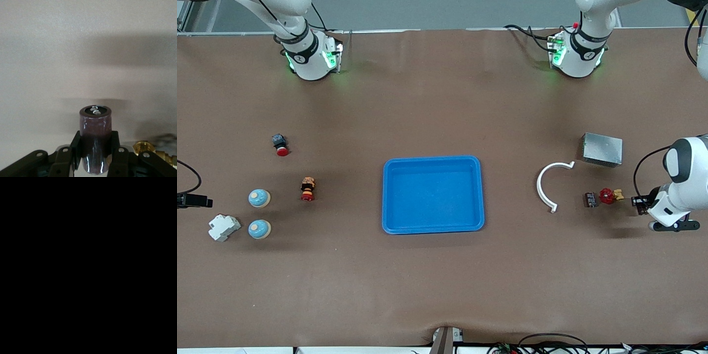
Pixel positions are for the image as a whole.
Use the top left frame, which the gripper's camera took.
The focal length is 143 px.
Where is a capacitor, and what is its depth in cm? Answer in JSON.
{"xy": [95, 129], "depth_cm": 12.7}
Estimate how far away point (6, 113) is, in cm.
18.8
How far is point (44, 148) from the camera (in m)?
0.201
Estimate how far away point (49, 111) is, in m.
0.182
